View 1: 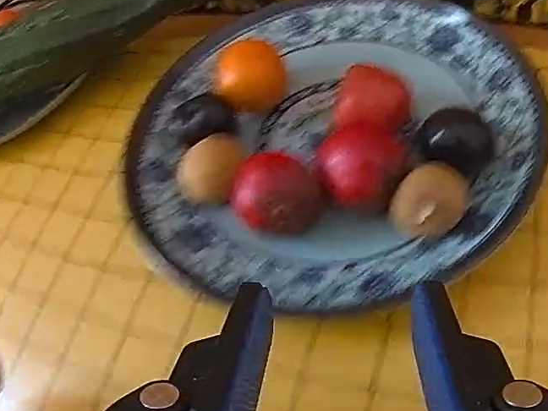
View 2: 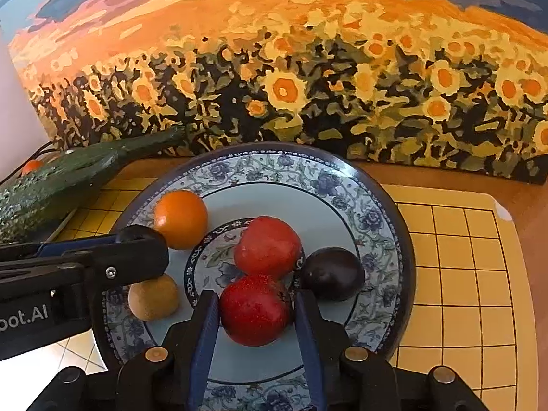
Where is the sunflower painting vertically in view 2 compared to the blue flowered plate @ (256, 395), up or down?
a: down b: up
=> b
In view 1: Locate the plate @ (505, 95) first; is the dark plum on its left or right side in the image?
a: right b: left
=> b
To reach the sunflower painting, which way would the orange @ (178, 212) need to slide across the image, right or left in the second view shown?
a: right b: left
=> a
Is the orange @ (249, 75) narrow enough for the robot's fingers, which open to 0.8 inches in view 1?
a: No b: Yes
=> a
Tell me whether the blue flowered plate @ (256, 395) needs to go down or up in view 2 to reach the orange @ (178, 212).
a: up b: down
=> a
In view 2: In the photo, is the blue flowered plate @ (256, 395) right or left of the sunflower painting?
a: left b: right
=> a
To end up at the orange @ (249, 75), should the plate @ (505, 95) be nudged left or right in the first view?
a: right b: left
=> b
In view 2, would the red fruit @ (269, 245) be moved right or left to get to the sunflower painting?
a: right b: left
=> a
